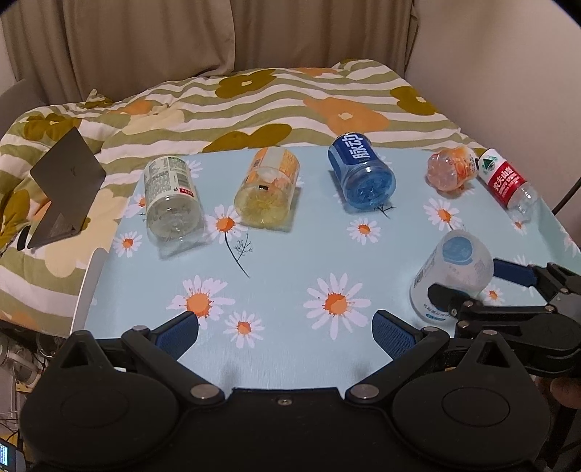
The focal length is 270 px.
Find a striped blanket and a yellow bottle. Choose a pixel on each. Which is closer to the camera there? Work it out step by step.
Striped blanket: at (305, 105), depth ~ 77.3 cm
Yellow bottle: at (263, 199), depth ~ 26.8 cm
Comparison: 26.8 < 77.3
Answer: yellow bottle
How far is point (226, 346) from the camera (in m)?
0.226
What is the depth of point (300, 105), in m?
0.771
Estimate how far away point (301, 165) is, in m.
0.369
